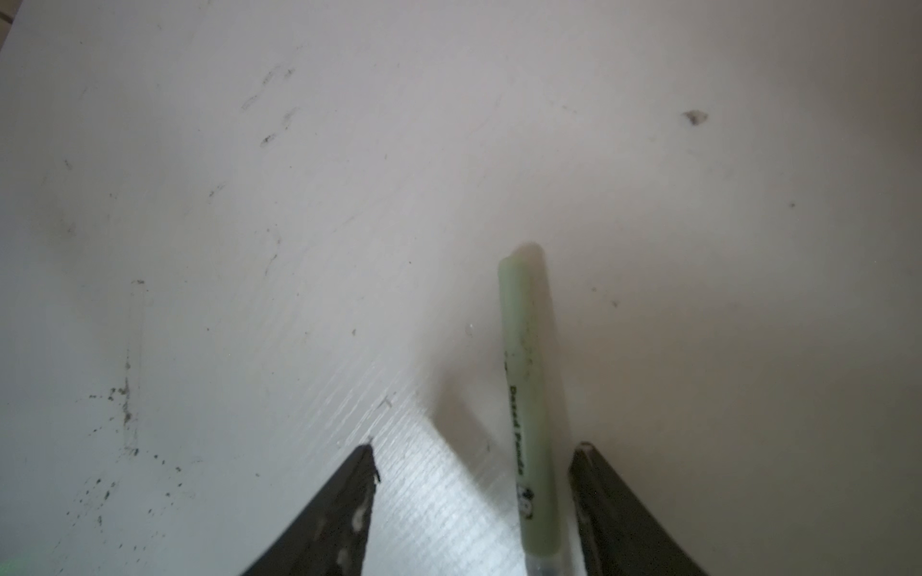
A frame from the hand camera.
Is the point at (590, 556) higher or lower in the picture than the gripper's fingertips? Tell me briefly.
The point at (590, 556) is lower in the picture.

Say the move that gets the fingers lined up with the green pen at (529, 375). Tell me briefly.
1.8 centimeters right and 1.9 centimeters up, roughly.

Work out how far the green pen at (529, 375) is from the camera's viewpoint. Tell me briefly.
Maybe 10.0 centimeters.

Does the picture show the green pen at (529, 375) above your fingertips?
Yes.

